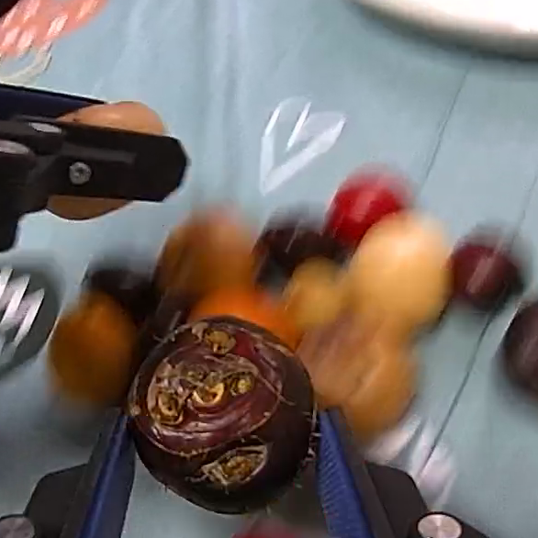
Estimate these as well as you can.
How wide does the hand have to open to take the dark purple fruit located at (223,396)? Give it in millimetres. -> Maybe 39 millimetres.
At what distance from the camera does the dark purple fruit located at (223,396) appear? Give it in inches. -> Around 4.4 inches.
